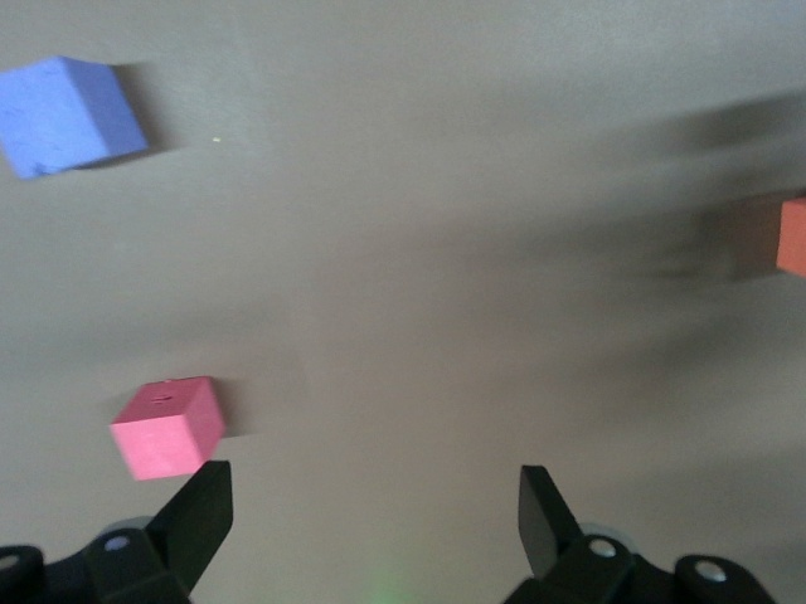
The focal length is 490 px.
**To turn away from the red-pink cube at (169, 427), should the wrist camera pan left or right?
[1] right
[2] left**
1

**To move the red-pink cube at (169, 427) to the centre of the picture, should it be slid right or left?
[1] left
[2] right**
2

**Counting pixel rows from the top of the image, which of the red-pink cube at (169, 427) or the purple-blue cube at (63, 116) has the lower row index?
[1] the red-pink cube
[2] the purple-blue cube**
2

